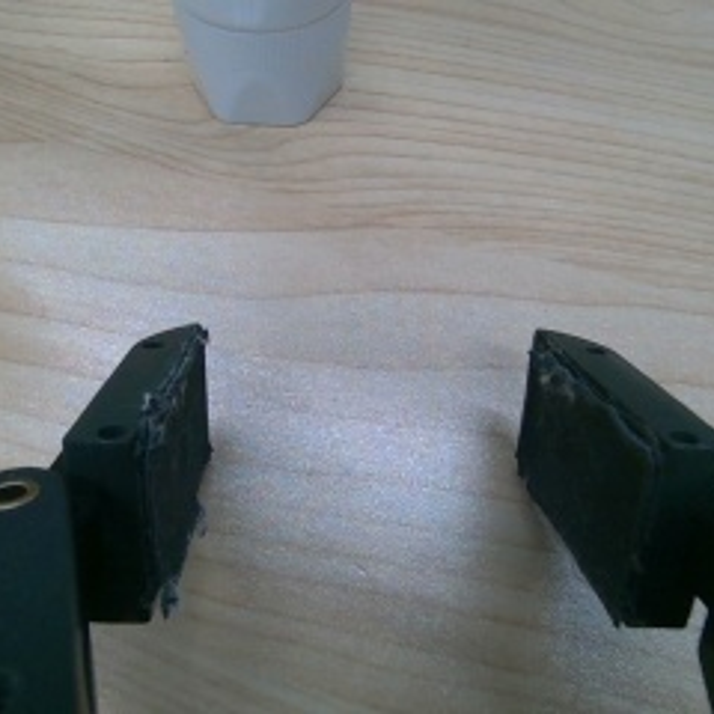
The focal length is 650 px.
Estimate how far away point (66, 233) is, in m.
0.13
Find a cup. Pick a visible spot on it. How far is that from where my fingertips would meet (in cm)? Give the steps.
Where the fingertips would meet: at (365, 394), depth ≈ 11.2 cm
Cup: at (266, 46), depth ≈ 12.9 cm
Ahead = object depth - fingertip depth = 12.9 - 11.2 = 1.7 cm
Right of the fingertips ≈ -1.8 cm
Down from the fingertips ≈ -6.9 cm
Total distance = sqrt(ahead^2 + right^2 + down^2) = sqrt(1.7^2 + (-1.8)^2 + (-6.9)^2) = 7.3 cm
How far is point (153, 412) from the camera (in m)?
0.07
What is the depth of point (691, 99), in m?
0.15
